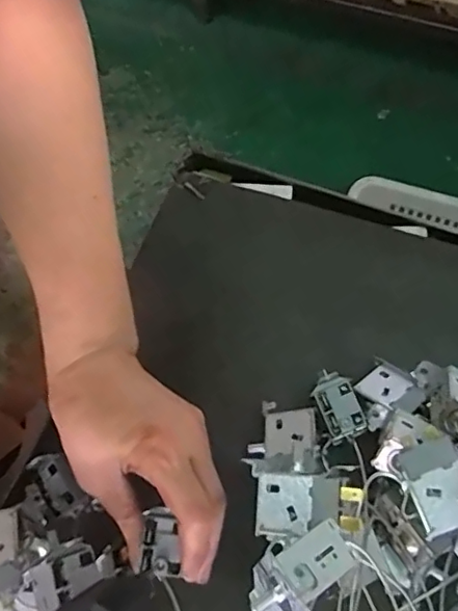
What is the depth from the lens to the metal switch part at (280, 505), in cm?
30.2
